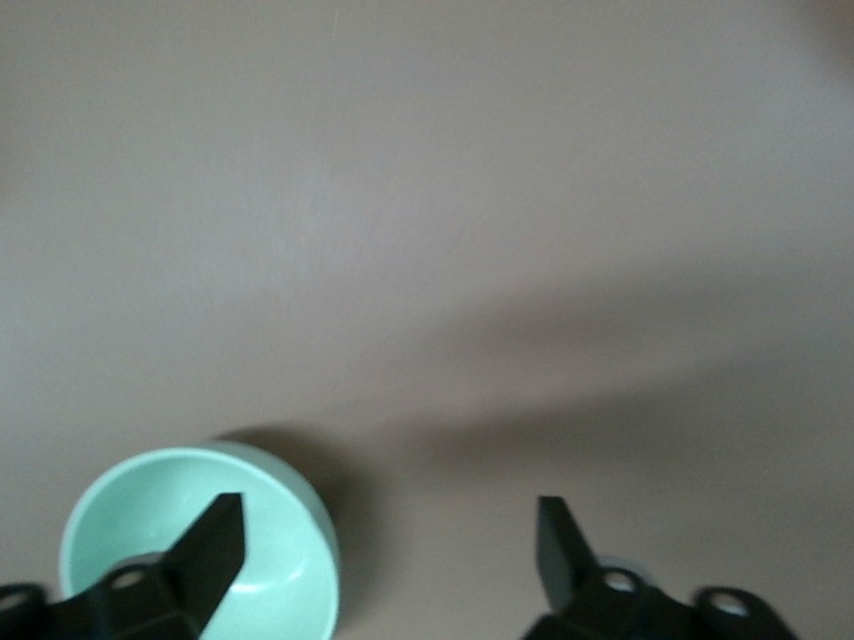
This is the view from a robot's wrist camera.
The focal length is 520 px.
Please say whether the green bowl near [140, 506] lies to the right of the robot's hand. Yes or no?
No.
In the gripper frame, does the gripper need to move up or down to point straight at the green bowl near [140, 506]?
Down.
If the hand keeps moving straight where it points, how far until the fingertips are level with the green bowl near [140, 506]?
107 millimetres.
